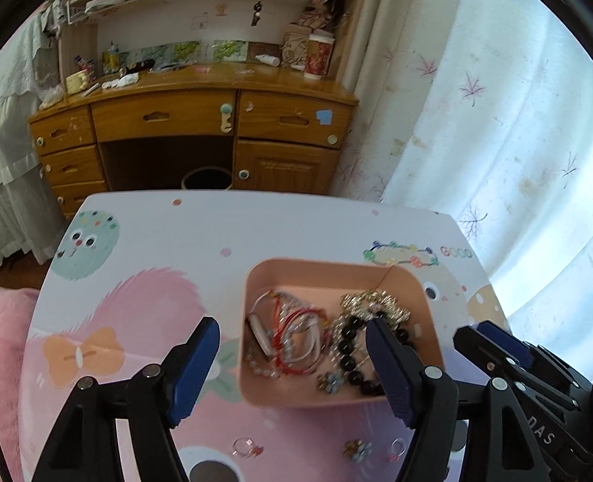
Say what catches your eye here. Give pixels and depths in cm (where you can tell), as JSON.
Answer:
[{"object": "pink tray", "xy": [319, 267], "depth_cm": 23.5}, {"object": "black bead bracelet", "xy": [347, 359]}, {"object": "wooden desk", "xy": [194, 117], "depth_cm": 62.4}, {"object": "flower earring", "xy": [358, 448], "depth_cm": 15.5}, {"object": "white curtain", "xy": [493, 144]}, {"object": "rhinestone hair comb", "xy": [376, 302], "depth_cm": 25.2}]

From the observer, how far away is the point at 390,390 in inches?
3.03

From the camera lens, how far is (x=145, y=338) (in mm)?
189

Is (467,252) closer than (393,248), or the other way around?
(393,248)

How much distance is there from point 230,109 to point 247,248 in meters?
0.529

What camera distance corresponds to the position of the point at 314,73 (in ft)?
2.427

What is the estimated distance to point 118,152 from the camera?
0.730 metres

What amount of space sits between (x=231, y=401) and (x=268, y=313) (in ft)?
0.284

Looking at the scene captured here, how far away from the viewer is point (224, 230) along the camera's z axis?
0.296m

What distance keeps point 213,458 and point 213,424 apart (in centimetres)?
3.1

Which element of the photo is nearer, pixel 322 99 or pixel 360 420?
pixel 360 420

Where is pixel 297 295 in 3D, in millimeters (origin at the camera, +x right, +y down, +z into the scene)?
(1, 56, 252)

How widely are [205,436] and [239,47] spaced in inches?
50.59

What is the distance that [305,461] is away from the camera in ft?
0.476

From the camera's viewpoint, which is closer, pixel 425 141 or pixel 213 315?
pixel 213 315

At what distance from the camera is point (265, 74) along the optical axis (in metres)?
0.706

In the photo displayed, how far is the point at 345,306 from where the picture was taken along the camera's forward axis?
9.74 inches

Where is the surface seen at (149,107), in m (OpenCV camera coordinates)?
(-0.428, -0.403, 0.566)
